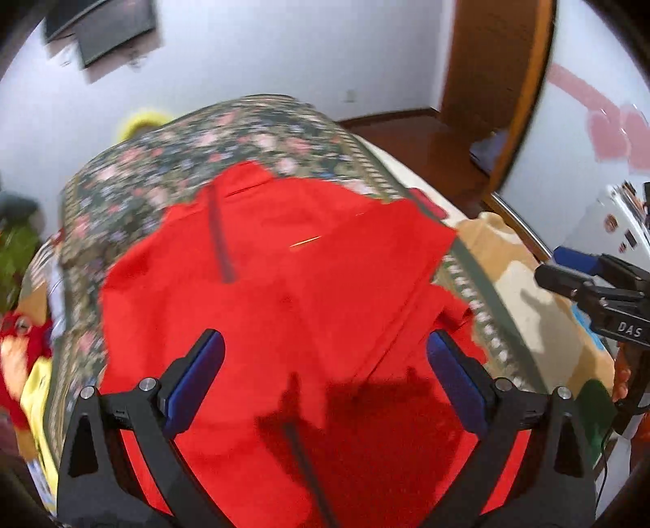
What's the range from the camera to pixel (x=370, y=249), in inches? approximately 11.4 in
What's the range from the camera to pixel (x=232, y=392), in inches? approximately 8.0 in
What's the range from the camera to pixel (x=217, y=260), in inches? approximately 10.9 in
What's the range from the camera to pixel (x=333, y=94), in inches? approximately 51.3 in
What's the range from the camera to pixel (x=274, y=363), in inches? approximately 8.6 in
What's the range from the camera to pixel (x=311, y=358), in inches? approximately 8.7 in
